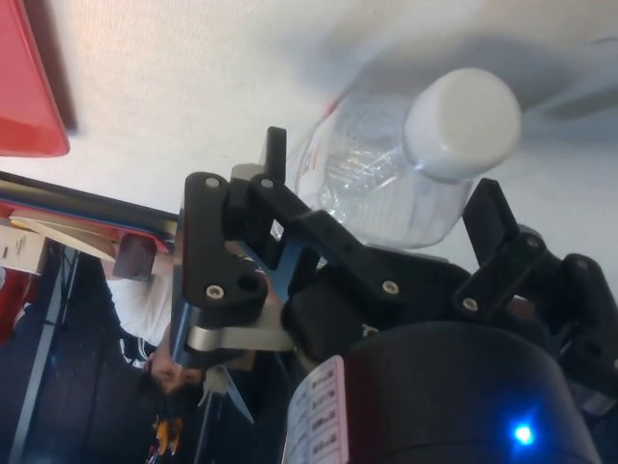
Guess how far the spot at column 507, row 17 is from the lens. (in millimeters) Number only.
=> 181
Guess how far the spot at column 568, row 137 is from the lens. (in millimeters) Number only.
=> 257
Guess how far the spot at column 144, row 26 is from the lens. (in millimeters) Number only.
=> 235
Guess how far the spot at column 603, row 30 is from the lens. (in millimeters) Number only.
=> 178
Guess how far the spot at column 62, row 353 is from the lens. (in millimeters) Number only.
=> 3949
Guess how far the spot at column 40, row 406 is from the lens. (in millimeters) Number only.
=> 3945
